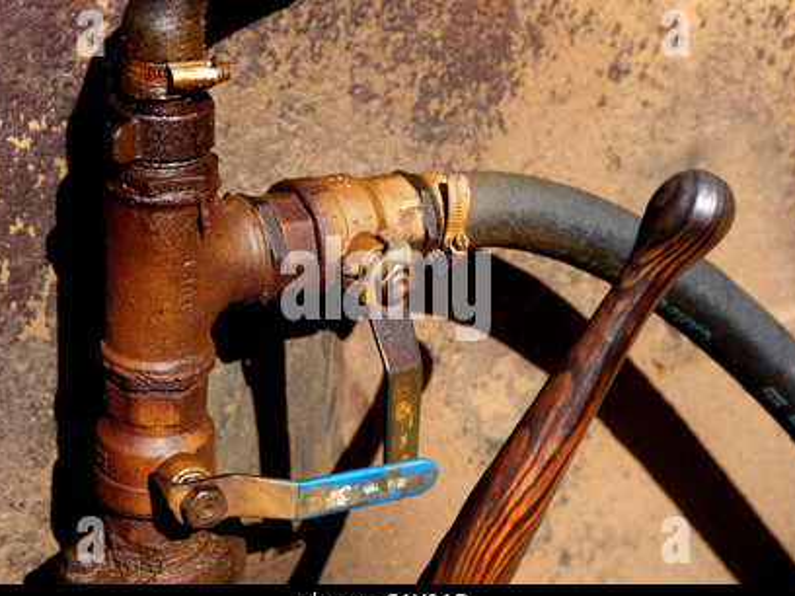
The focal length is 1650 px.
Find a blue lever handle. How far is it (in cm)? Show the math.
Position in the image: (363, 487)
Edge pixels: (297, 503), (437, 470)
Size in pixels = sqrt((437 - 297)**2 + (503 - 470)**2) = 144 px
Actual size ~ 7.1 cm
Distance from the camera = focal length * actual size / size in pixels = 1650 * 7.1 / 144 = 81.4 cm
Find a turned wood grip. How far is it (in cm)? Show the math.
Position in the image: (577, 386)
Edge pixels: (456, 581), (714, 176)
Size in pixels = sqrt((714 - 456)**2 + (581 - 176)**2) = 480 px
Actual size ~ 23.3 cm
Distance from the camera = focal length * actual size / size in pixels = 1650 * 23.3 / 480 = 80.1 cm
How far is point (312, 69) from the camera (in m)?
0.866
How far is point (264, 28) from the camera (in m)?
0.843
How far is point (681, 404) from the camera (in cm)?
107.0
